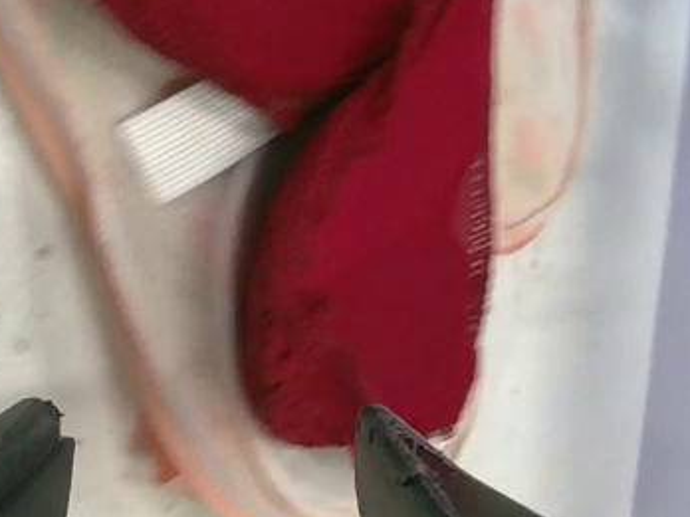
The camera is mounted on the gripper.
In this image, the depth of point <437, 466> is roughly 4.3 in.
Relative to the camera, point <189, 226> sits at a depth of 8.8 in.
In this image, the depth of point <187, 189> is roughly 8.7 in.
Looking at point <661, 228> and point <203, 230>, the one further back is point <661, 228>.
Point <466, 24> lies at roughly 9.9 in from the camera.
